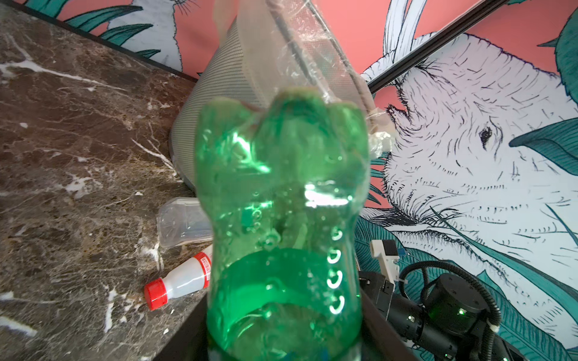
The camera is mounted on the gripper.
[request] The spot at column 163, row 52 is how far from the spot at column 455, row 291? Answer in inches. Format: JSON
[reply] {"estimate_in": 26.1}
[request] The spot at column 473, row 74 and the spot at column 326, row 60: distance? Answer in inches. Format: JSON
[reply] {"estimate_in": 21.5}
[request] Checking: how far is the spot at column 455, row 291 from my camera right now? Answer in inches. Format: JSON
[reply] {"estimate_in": 11.7}
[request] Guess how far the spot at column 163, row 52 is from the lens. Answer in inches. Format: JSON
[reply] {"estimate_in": 17.0}
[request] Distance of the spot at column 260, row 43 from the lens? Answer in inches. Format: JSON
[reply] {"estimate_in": 7.3}
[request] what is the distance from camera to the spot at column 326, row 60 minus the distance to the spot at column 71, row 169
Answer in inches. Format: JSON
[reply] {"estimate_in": 5.1}
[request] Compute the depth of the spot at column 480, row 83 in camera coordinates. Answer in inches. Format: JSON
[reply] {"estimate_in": 23.5}
